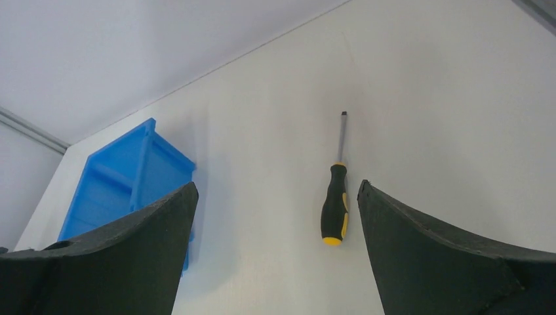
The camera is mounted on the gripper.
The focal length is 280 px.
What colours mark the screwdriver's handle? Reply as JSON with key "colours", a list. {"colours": ["black", "yellow"]}
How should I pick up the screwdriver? Grip it across the handle
Let me check the distance from the bin seen at (120, 187) to point (111, 146). 82 millimeters
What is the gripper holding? Nothing
Estimate the camera's range to the bin seen at (120, 187). 519 millimeters
